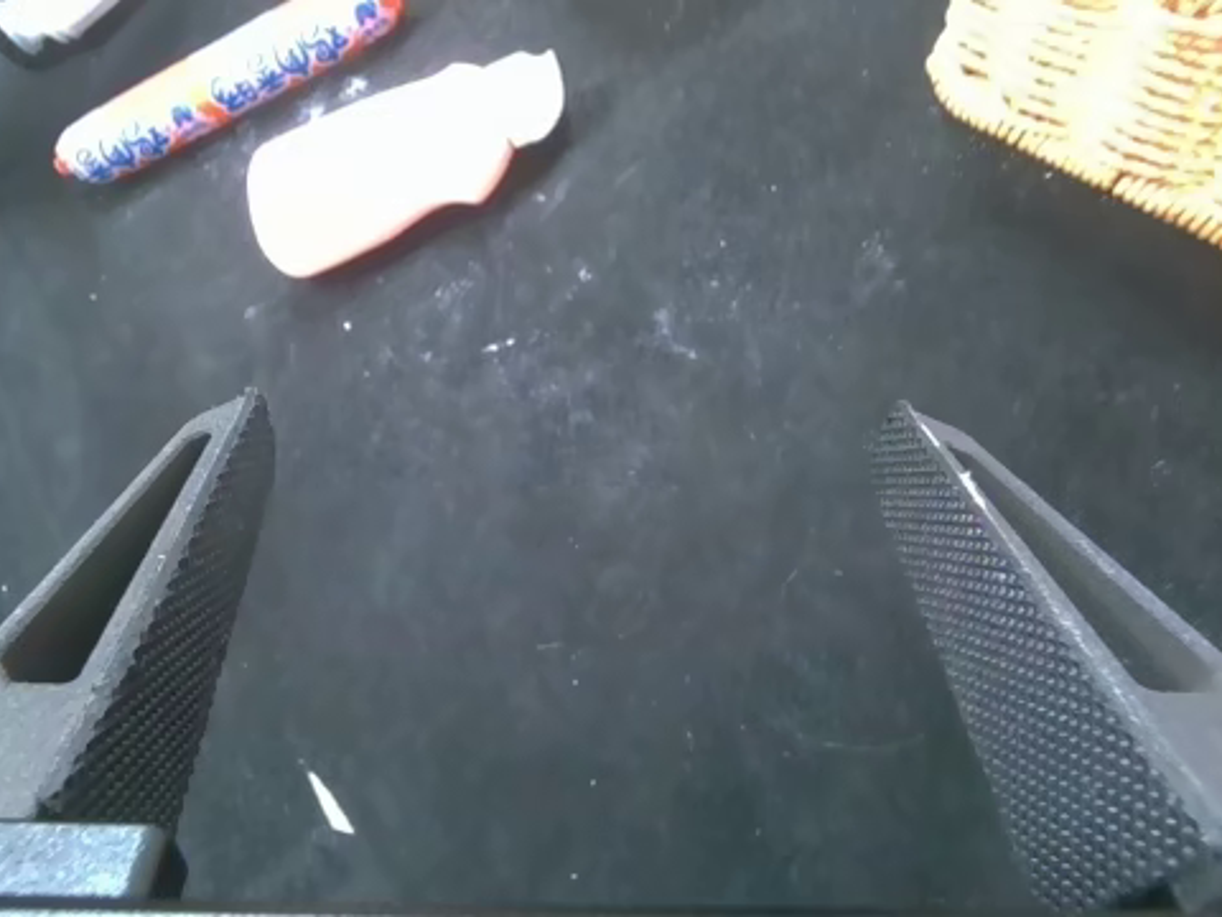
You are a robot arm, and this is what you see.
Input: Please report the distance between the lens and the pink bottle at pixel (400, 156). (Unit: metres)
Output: 0.28 metres.
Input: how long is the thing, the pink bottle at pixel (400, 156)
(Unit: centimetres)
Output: 12 centimetres.
